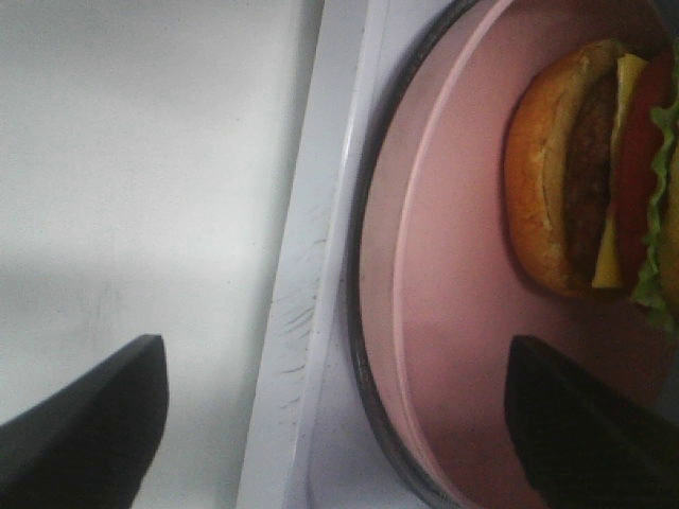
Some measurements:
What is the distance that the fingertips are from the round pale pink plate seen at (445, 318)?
Around 0.089 m.
